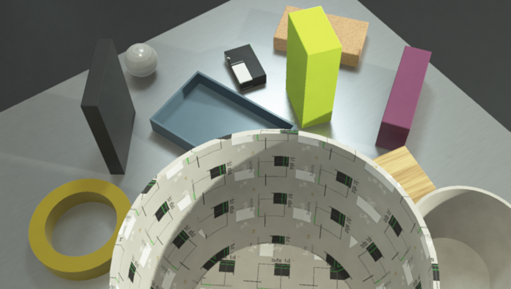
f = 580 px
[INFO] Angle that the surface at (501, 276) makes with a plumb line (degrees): 18
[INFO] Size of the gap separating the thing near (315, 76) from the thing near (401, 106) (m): 0.059
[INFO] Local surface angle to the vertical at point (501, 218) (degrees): 5
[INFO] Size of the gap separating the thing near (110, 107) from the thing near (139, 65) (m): 0.047
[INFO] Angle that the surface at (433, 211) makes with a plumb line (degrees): 10
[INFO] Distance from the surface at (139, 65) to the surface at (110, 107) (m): 0.129
